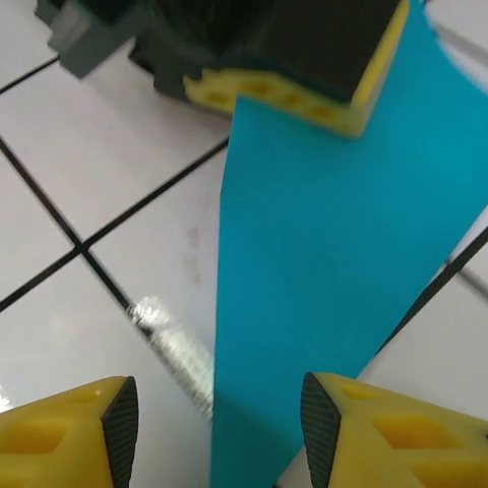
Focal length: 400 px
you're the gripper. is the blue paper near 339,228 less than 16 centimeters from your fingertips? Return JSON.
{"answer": true}

